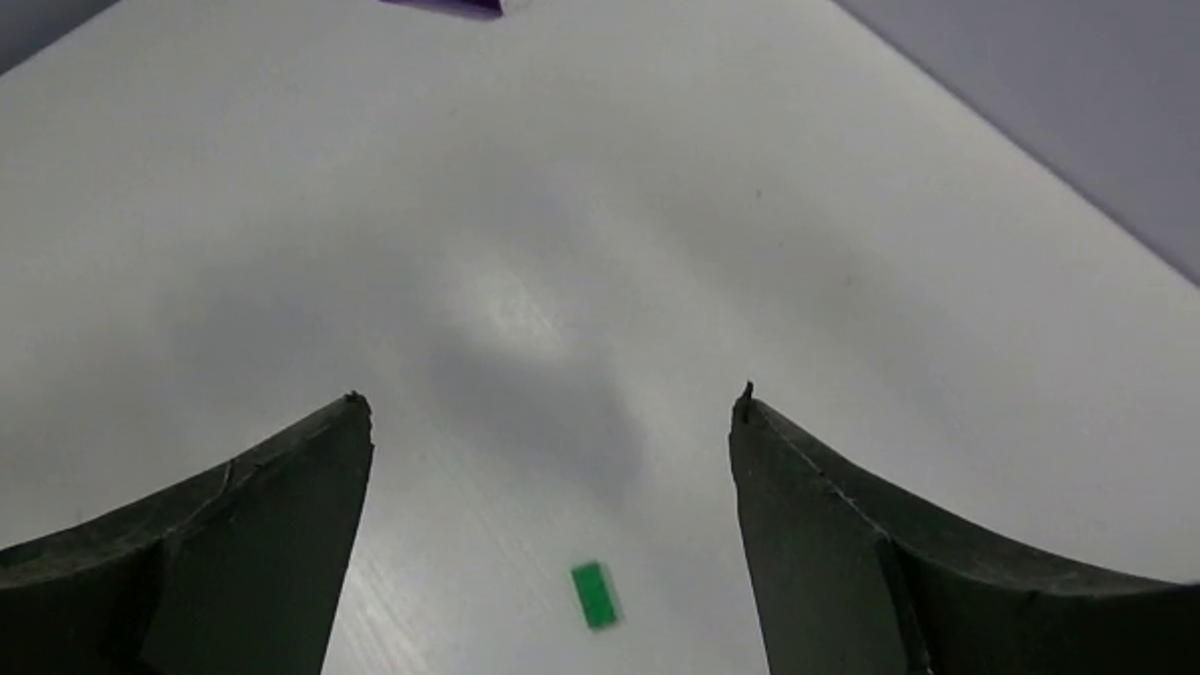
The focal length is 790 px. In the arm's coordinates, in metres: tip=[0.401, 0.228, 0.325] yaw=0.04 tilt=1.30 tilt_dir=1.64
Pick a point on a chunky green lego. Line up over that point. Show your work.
Chunky green lego: pixel (587, 577)
Where the gripper would land: (639, 582)
Gap right in the picture ≈ -0.028 m
Gap up in the picture ≈ 0.002 m
Picture right, in the arm's axes = (cos(yaw), sin(yaw)) = (cos(0.04), sin(0.04)) = (0.999, 0.040)
Picture up, in the arm's axes = (-sin(yaw), cos(yaw)) = (-0.040, 0.999)
Move = gap right × picture right + gap up × picture up = -0.028 × (0.999, 0.040) + 0.002 × (-0.040, 0.999) = (-0.028, 0.001) m
New position = tip + move = (0.401, 0.228) + (-0.028, 0.001) = (0.373, 0.229) m
Distance to move = √((-0.028)² + 0.001²) = 0.028 m
Lined up to begin with (within 0.02 m)? 0.028 ≥ 0.02, so no
